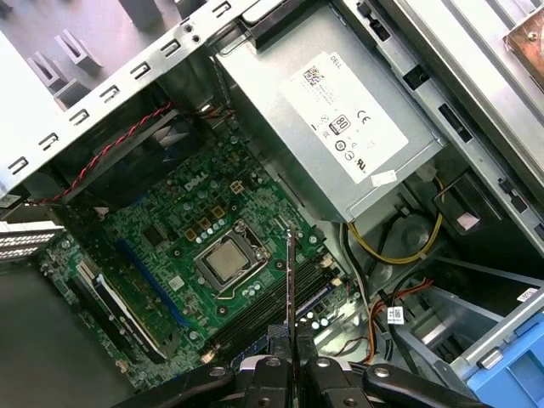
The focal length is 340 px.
is the square processor socket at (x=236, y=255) narrow enough for a gripper opening of 94 mm?
Answer:
Yep.
Should the blue strip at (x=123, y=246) be slid right or left to be centred horizontally, assuming the camera doesn't move?
Answer:
Right.
Compared with the square processor socket, is the blue strip further right or left in the photo?
Answer:
Left.
i want the blue strip at (x=123, y=246) where the green motherboard at (x=191, y=255) is. how far left/right, up/down and forward/back in camera terms? [mm]
Answer:
67 mm to the right, 10 mm down, 7 mm forward.
